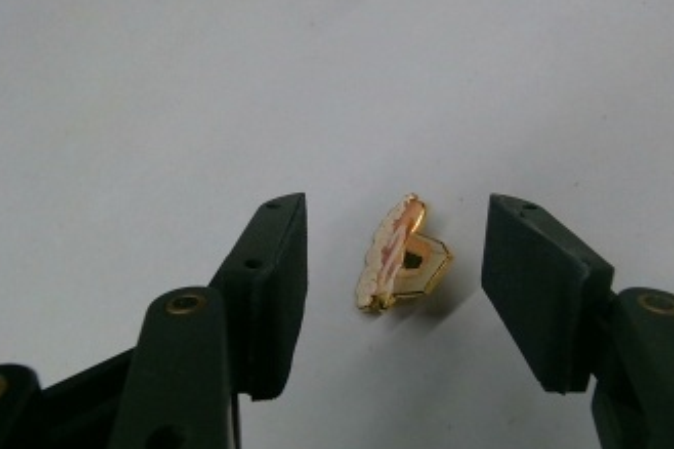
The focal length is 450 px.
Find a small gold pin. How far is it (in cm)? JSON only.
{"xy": [408, 259], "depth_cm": 12.9}
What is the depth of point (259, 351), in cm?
7.5
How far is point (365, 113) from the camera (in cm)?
16.7
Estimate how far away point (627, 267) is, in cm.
12.0
